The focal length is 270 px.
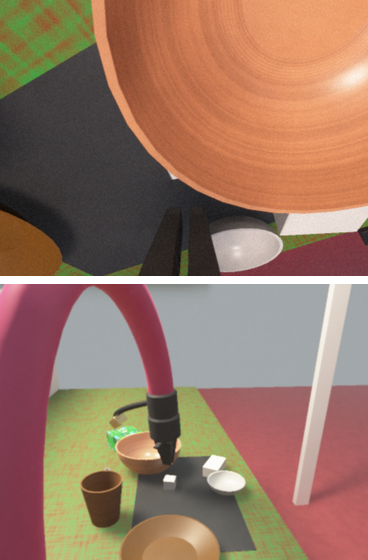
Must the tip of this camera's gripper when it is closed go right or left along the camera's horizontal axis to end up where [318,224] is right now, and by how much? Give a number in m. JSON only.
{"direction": "right", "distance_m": 0.113}

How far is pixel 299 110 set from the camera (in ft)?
0.507

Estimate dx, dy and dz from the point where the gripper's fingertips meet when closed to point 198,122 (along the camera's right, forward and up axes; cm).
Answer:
(0.5, -0.8, 4.8)

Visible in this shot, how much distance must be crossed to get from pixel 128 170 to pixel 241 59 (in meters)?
0.122

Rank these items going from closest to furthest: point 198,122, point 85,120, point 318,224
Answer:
point 198,122
point 85,120
point 318,224

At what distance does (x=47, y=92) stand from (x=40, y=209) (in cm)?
12.5

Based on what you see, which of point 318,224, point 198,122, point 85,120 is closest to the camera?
point 198,122

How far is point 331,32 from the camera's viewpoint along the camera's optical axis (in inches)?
5.44

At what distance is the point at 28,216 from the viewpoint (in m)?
0.252

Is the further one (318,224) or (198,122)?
(318,224)

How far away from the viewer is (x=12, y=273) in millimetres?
290

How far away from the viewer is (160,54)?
0.362 ft

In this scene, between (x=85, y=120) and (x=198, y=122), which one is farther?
(x=85, y=120)

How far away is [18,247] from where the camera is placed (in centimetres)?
28.0

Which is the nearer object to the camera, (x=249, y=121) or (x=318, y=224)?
(x=249, y=121)

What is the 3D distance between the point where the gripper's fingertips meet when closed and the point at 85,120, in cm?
9.2

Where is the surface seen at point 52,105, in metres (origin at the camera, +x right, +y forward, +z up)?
(-0.080, 0.172, 0.020)

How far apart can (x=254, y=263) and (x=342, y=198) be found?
0.179 metres

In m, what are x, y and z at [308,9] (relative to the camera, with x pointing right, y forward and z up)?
(0.061, 0.130, 0.064)

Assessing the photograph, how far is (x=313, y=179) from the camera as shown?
0.466ft

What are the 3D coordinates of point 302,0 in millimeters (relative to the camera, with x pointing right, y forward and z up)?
(57, 128, 67)

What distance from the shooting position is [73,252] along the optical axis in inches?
11.82

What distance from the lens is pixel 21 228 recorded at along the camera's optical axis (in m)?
0.256

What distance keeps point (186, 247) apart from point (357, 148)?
8.55 inches

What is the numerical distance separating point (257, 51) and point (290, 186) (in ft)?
0.245

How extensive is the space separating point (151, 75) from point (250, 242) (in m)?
0.239
